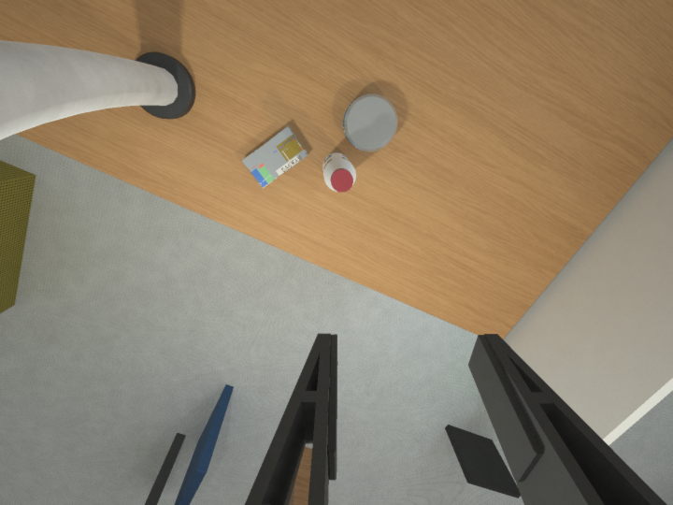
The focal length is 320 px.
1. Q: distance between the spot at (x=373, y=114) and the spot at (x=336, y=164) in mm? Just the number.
118
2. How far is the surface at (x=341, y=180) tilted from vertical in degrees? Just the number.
90
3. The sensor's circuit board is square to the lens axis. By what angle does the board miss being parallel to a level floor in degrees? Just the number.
23
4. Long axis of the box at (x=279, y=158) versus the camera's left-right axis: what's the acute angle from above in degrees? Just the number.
34
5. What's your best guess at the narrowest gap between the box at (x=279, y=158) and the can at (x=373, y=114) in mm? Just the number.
70
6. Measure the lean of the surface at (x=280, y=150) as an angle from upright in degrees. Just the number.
90
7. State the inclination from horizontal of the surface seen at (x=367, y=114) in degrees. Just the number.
0
